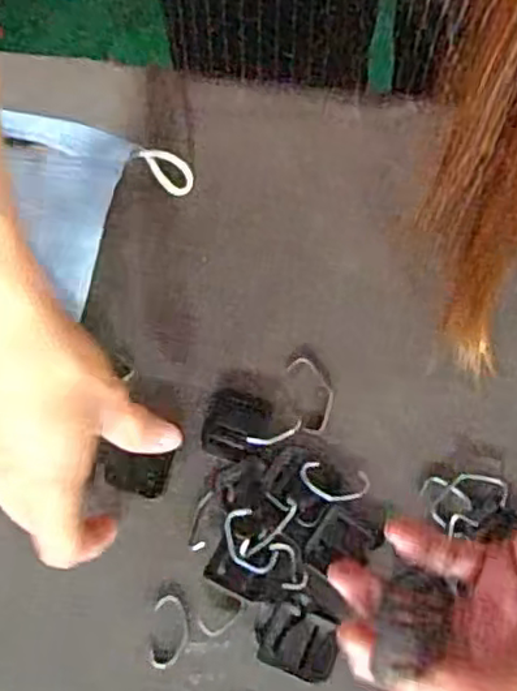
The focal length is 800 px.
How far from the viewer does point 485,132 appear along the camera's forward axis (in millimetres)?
368

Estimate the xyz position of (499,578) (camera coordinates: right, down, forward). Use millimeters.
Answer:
(92, 89, 303)

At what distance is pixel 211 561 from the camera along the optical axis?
375 millimetres

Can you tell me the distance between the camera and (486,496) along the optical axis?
0.38m

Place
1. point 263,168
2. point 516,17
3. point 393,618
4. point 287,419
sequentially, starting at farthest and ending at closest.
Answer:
point 263,168, point 287,419, point 516,17, point 393,618

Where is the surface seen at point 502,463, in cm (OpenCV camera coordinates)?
(11.8, 5.7, 38.9)

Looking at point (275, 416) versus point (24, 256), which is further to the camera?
point (275, 416)

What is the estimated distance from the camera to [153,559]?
37.6 centimetres

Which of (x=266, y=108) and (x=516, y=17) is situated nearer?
(x=516, y=17)

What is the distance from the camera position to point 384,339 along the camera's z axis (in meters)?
0.41

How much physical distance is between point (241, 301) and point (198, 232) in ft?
0.15

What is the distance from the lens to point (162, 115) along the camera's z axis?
453 millimetres

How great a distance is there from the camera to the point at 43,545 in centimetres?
33.9

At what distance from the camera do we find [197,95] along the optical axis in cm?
45.7

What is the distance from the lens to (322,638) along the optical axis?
1.181 ft

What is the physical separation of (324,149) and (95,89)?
132 mm

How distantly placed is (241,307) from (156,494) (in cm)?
10.9

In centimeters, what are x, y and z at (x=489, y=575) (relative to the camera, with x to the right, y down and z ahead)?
(8.8, 8.8, 30.5)

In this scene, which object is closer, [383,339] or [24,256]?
[24,256]

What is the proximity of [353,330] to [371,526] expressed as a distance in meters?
0.10

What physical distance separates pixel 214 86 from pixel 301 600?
282 millimetres

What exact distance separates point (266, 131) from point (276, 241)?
6.6 cm

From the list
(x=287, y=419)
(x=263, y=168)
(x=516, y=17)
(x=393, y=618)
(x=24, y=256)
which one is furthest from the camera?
(x=263, y=168)
